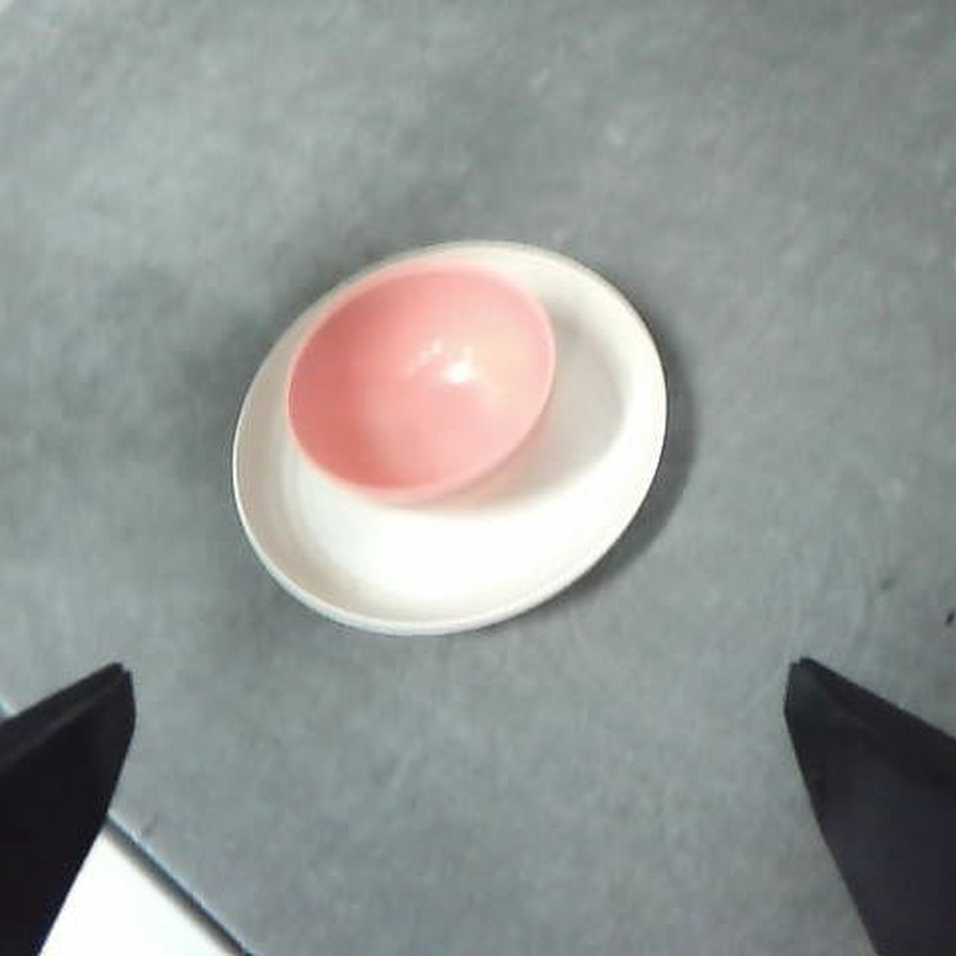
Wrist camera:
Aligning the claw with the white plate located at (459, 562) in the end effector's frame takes 1mm to the left and 106mm down.
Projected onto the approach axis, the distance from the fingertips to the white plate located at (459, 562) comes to 249mm.
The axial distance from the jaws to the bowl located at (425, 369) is 318mm.
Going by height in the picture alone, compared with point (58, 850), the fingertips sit higher.
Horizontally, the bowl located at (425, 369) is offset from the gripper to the left.
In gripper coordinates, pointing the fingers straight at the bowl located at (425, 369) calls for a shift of 17mm to the left and 37mm down.
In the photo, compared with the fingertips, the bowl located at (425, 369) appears higher.
